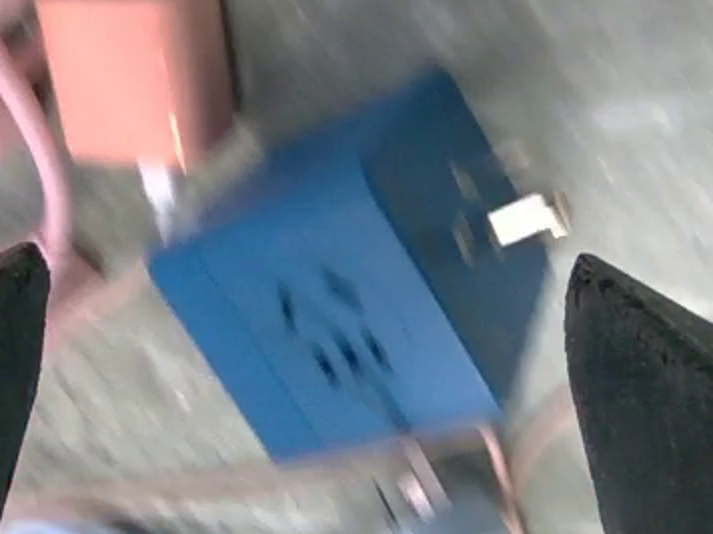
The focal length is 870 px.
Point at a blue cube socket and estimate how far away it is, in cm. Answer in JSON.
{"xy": [353, 301], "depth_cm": 16.5}
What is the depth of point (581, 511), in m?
0.244
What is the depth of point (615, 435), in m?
0.120
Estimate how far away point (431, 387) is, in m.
0.167
